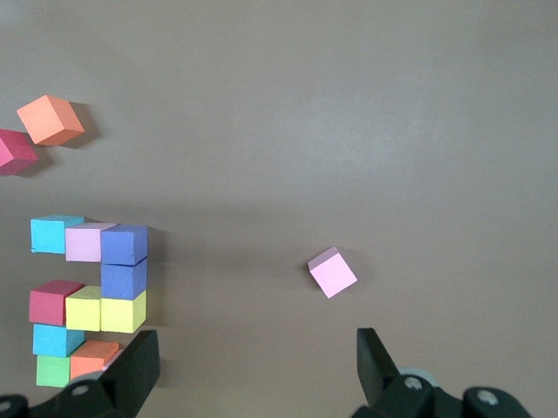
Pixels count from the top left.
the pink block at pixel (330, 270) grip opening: 6.0 centimeters
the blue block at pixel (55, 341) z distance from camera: 60.8 centimeters
